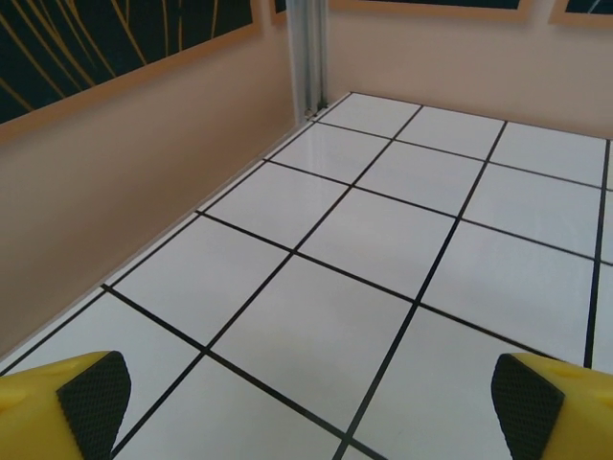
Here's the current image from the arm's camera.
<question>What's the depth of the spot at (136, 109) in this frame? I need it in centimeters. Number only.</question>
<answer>31.8</answer>
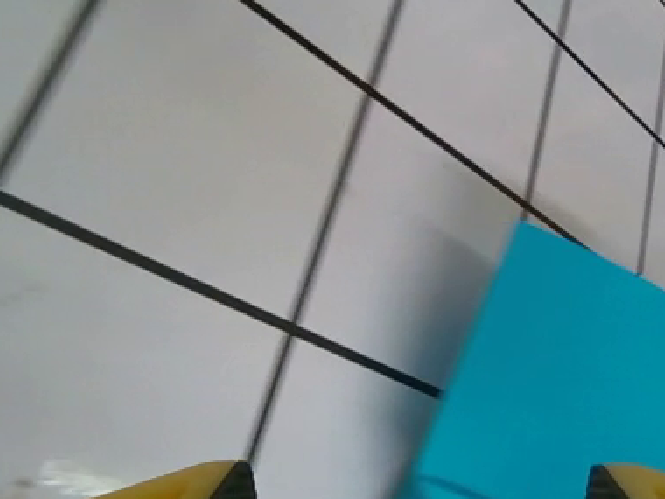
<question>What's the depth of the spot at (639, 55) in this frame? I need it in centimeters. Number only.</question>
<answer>40.3</answer>
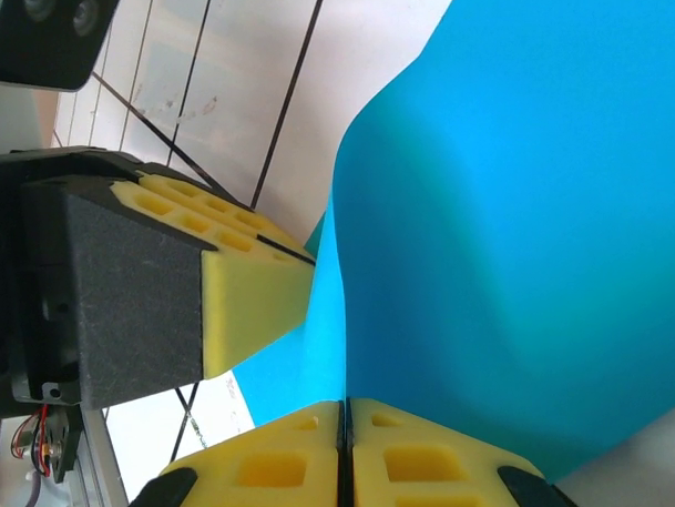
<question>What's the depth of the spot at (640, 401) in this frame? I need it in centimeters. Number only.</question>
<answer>7.4</answer>
